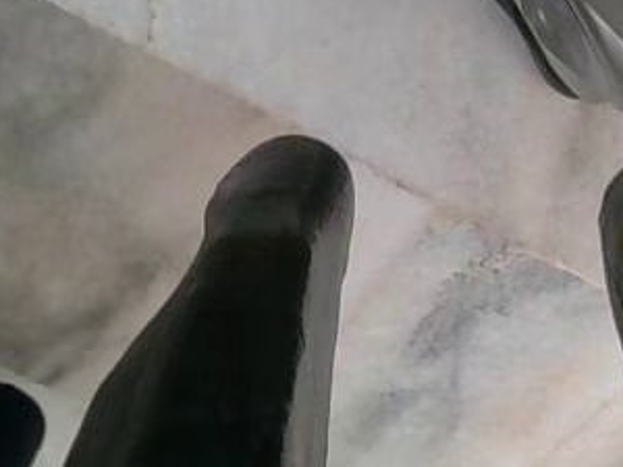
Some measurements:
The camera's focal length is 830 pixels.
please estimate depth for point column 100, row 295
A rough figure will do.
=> 68cm
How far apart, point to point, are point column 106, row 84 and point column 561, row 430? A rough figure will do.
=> 45cm
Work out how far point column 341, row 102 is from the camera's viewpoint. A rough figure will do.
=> 59cm
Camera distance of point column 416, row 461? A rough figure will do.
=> 71cm
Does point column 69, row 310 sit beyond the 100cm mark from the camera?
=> no
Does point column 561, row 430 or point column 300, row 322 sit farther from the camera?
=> point column 561, row 430
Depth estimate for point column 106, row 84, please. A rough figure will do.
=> 61cm
